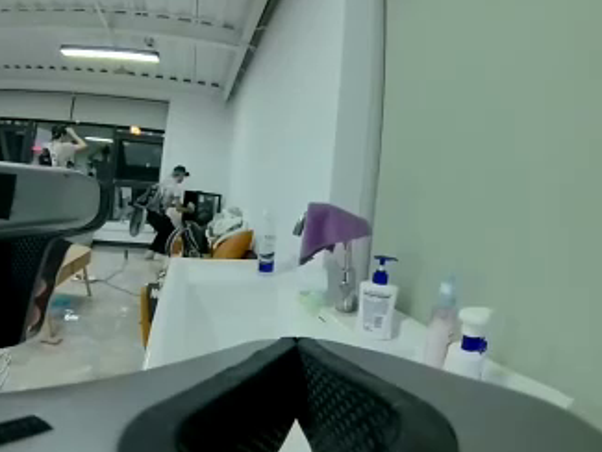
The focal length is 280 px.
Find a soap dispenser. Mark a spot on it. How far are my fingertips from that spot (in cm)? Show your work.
Where the fingertips would meet: at (287, 335), depth ≈ 10.7 cm
Soap dispenser: at (378, 295), depth ≈ 51.9 cm
Forward = object depth − fingertip depth = 51.9 − 10.7 = 41.2 cm
Right of the fingertips ≈ 15.1 cm
Down from the fingertips ≈ 12.6 cm
Distance = √(forward² + right² + down²) = √(41.2² + 15.1² + 12.6²) = 45.7 cm
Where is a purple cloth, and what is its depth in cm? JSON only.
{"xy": [330, 226], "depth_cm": 65.4}
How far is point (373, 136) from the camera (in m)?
0.991
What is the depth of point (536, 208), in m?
0.477
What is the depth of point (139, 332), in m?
1.743
